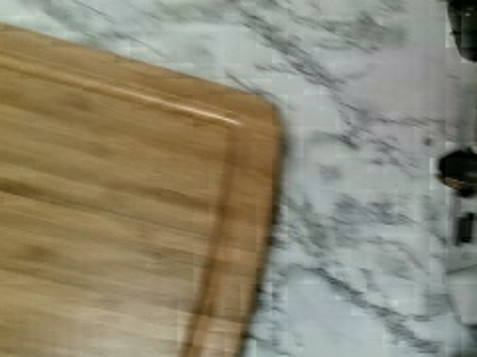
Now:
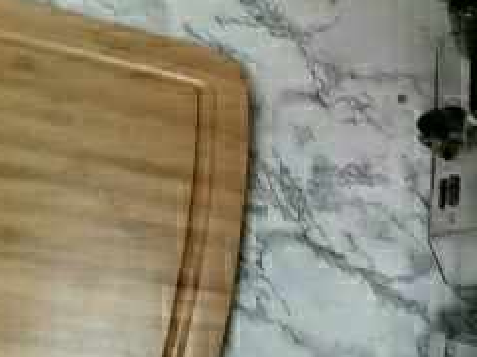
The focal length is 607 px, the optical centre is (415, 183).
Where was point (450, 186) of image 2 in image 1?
[465, 223]
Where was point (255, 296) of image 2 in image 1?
[268, 327]
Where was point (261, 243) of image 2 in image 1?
[279, 276]
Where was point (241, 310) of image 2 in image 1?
[254, 341]
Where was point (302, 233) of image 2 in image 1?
[320, 268]
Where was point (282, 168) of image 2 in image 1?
[306, 205]
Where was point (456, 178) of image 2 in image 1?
[471, 215]
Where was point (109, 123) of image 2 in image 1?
[145, 154]
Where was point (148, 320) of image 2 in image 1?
[163, 344]
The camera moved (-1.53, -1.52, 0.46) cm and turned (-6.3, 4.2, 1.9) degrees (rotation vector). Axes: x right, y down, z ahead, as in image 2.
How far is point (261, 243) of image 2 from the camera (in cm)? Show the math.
Same point in image 1: (279, 276)
Lens distortion: small
With the camera's turn undone = (279, 276) rotated by (6.3, -4.2, -1.9) degrees = (235, 215)
Parallax in y = 215 − 243 = -28 px
Pixels from centre = 215 − 183 = 32 px
Depth = (focal length × move down − pixels from centre × move ahead) / parallax = (607 × (-1.52) − 32 × 0.46) / (-28) = (-922.64 − 14.72) / (-28) = -937.36 / (-28) = 33.5 cm
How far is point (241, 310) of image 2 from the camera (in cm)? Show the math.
Same point in image 1: (254, 341)
Lens distortion: small
With the camera's turn undone = (254, 341) rotated by (6.3, -4.2, -1.9) degrees = (214, 280)
Parallax in y = 280 − 310 = -30 px
Pixels from centre = 280 − 183 = 97 px
Depth = (focal length × move down − pixels from centre × move ahead) / parallax = (607 × (-1.52) − 97 × 0.46) / (-30) = (-922.64 − 44.62) / (-30) = -967.26 / (-30) = 32.2 cm
